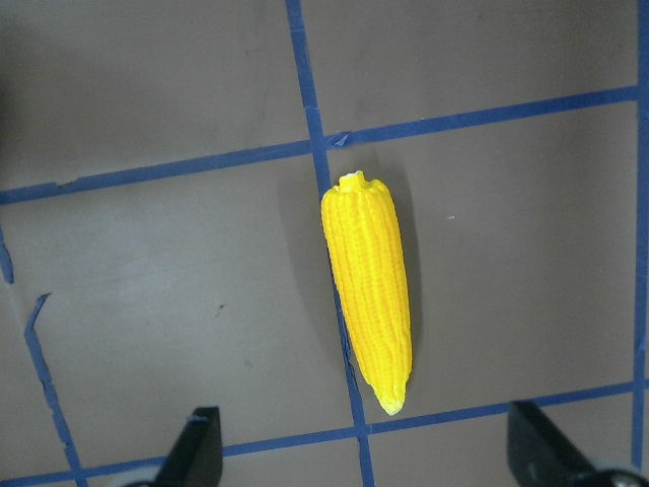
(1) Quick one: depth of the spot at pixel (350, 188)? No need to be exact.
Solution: 31 centimeters or so.
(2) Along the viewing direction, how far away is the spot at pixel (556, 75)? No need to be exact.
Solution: Roughly 33 centimeters.
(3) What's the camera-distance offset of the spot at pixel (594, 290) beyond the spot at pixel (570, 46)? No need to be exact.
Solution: I'd say 5 centimeters.
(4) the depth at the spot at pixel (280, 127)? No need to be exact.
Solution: Roughly 33 centimeters.
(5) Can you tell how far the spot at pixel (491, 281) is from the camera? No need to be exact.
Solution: 37 centimeters.
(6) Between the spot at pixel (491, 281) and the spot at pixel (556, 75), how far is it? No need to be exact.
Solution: 16 centimeters
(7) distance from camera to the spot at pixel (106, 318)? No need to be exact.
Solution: Roughly 37 centimeters from the viewpoint.
